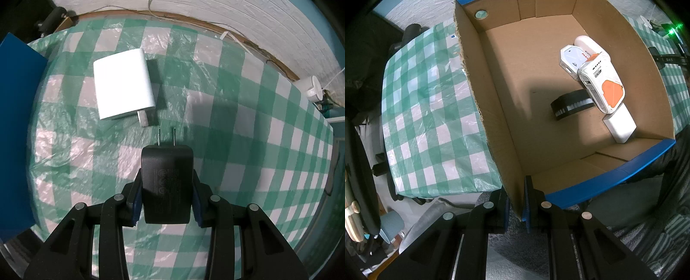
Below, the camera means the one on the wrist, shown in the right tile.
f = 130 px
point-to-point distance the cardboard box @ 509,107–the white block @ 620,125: 7.1 inches
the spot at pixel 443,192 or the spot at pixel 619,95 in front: the spot at pixel 619,95
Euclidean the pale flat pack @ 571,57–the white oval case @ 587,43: 1.7 inches
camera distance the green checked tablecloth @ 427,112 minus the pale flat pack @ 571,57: 2.0 inches
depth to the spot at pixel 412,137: 8.7 inches
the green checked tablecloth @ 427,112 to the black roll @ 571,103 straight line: 10.0 inches
